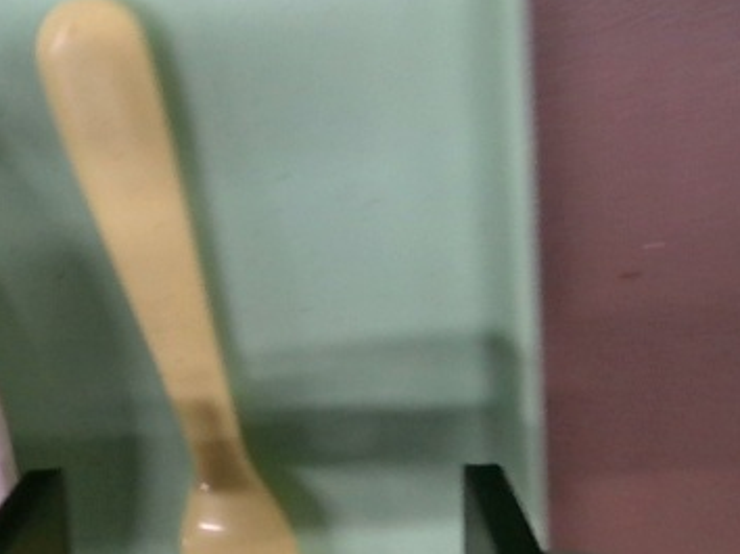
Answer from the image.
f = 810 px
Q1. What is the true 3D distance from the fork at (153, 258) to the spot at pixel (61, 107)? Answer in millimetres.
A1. 34

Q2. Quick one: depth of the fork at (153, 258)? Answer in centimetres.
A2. 15.9

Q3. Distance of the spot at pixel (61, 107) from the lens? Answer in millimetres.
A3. 147

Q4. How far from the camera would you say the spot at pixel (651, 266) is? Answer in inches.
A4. 6.4

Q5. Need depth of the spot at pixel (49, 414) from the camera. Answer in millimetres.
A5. 176

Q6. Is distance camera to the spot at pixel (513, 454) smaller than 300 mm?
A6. yes

